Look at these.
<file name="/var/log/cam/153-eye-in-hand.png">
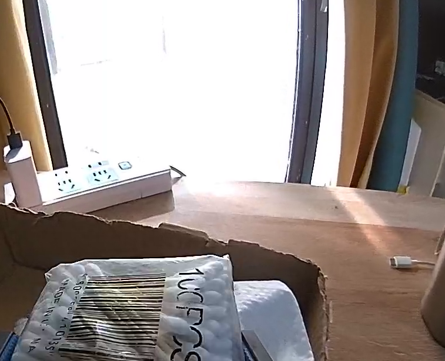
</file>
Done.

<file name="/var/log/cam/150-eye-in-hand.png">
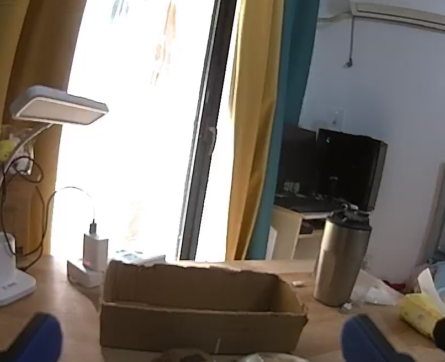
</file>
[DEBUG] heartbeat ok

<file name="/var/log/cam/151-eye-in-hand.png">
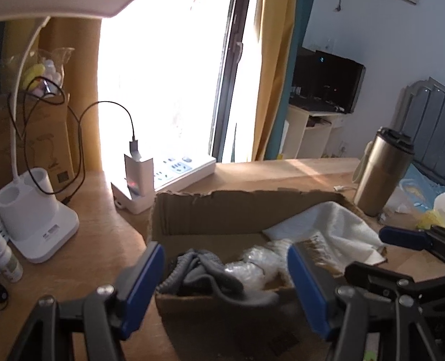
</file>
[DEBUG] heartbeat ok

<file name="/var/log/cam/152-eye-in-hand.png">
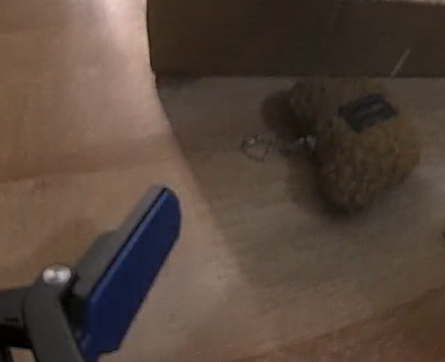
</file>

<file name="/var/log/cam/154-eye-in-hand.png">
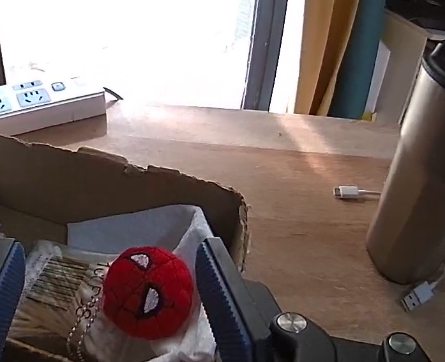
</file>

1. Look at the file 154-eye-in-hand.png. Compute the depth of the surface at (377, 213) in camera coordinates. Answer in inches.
Approximately 11.5 inches.
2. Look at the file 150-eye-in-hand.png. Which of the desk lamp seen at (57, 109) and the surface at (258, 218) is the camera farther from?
The surface at (258, 218).
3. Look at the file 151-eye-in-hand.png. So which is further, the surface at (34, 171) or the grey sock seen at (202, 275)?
The surface at (34, 171).
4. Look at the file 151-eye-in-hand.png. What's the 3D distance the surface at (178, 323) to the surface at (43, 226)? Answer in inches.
Approximately 8.5 inches.
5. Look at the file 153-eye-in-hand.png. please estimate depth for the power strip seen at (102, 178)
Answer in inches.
Approximately 14.9 inches.
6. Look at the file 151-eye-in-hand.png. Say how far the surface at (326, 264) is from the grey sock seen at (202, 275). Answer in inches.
Approximately 5.9 inches.
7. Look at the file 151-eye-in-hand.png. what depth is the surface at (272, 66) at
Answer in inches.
Approximately 33.1 inches.
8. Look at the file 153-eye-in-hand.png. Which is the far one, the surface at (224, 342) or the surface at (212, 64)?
The surface at (212, 64).
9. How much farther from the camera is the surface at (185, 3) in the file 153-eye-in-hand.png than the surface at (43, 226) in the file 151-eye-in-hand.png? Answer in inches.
33.4 inches.
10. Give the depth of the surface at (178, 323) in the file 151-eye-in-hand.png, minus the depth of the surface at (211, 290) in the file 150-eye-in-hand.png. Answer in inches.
-12.1 inches.
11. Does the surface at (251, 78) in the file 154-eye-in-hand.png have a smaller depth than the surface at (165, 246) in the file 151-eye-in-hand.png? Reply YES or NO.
NO.
